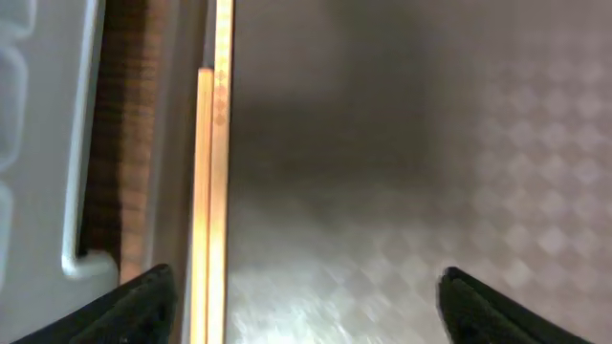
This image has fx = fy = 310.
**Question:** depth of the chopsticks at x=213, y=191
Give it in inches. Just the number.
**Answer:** 5.8

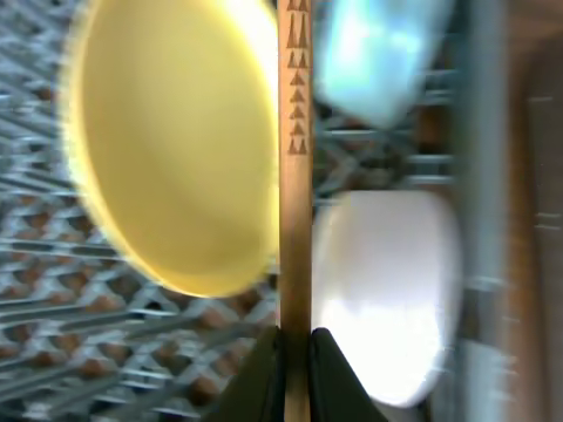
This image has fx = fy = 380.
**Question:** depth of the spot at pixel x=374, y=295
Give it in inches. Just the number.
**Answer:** 6.5

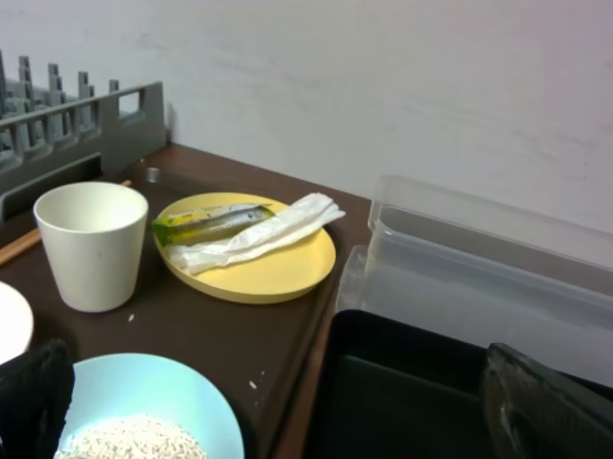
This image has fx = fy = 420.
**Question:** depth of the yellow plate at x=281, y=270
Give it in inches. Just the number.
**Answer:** 16.1

